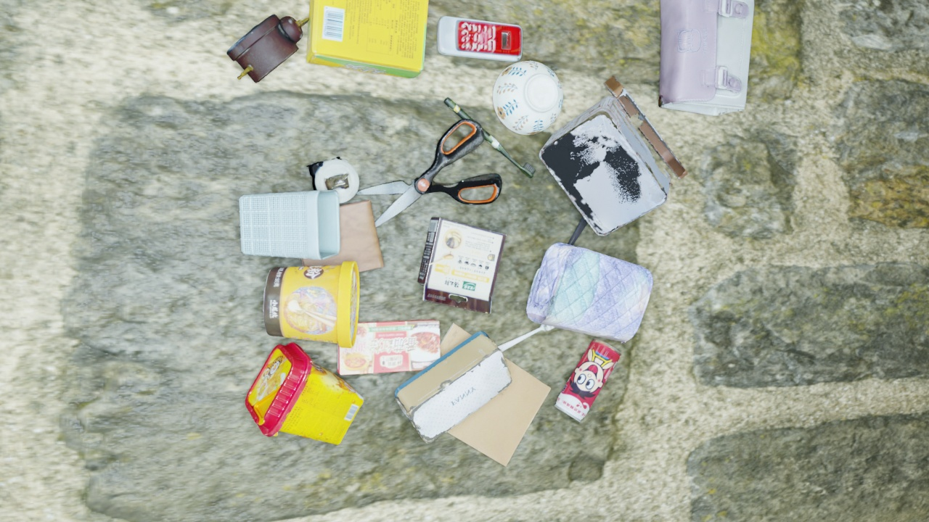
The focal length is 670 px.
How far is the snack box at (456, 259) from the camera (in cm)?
101.0
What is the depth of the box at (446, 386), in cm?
99.5
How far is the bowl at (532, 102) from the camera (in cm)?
102.5
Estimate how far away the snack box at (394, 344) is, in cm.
99.1
